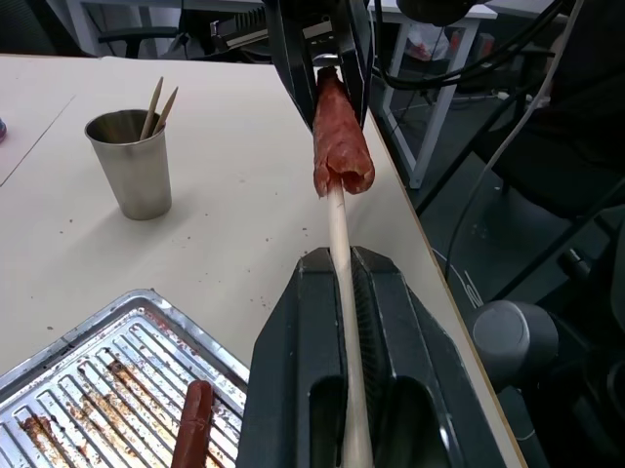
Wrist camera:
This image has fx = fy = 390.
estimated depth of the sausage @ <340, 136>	0.13 m.
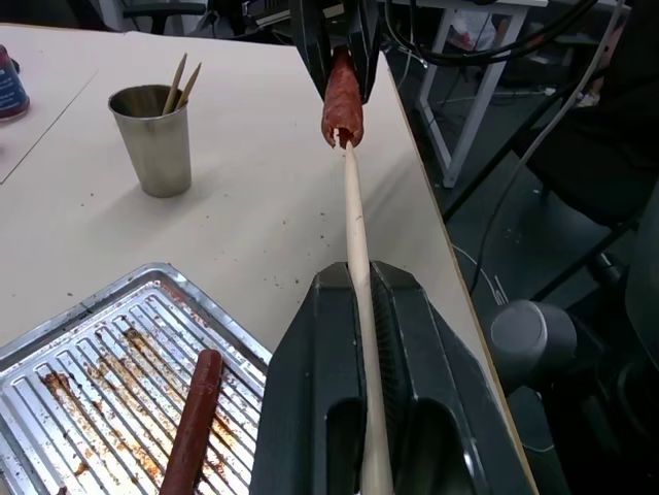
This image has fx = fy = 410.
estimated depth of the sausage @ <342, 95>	0.17 m.
